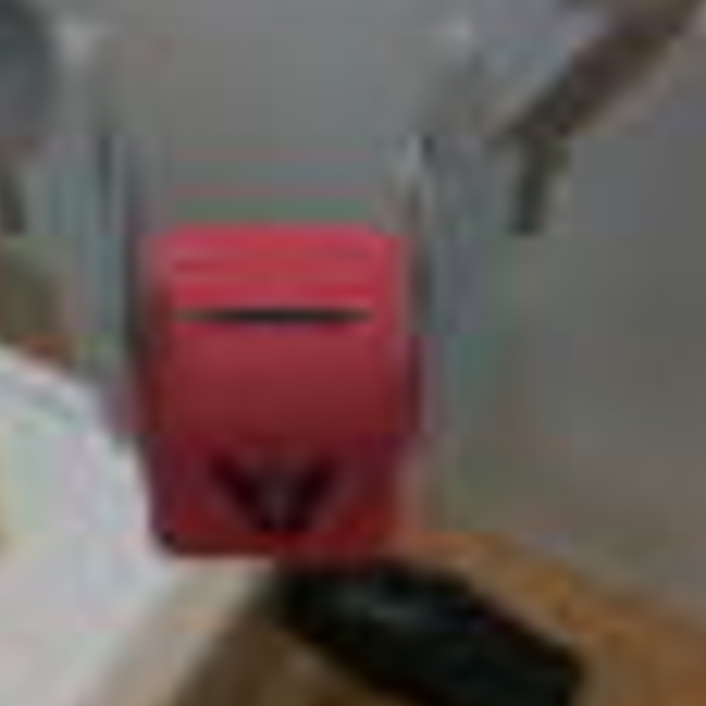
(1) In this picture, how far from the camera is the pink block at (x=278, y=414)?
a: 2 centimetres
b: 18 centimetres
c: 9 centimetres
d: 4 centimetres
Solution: b
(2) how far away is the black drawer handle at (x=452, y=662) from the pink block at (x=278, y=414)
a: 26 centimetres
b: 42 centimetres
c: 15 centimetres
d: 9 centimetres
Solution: c
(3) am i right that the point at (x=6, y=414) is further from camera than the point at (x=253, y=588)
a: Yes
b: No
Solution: a
